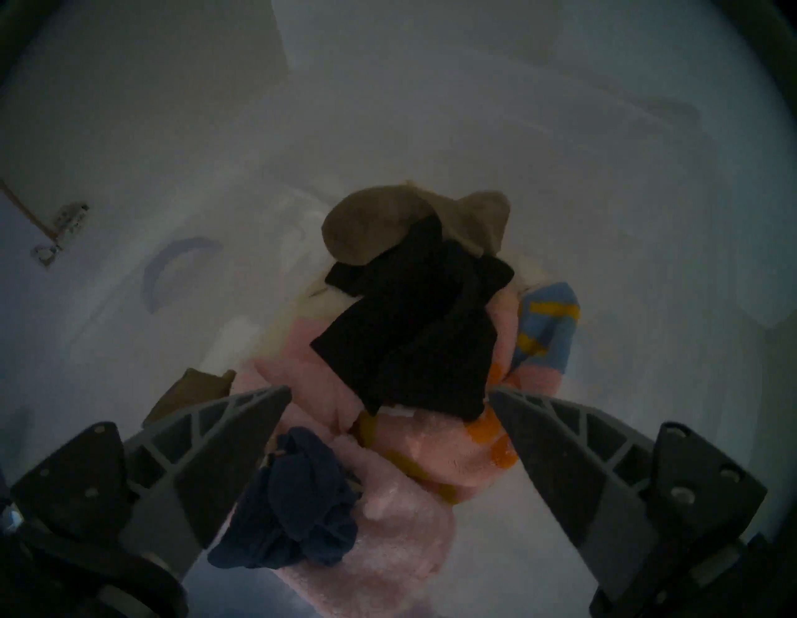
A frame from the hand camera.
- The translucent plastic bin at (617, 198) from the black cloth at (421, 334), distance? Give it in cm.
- 36.1 cm.
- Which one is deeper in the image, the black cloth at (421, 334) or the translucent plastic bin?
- The translucent plastic bin.
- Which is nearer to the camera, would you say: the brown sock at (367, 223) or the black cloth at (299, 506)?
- The black cloth.
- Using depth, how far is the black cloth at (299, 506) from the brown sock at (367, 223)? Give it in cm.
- 23.5 cm.
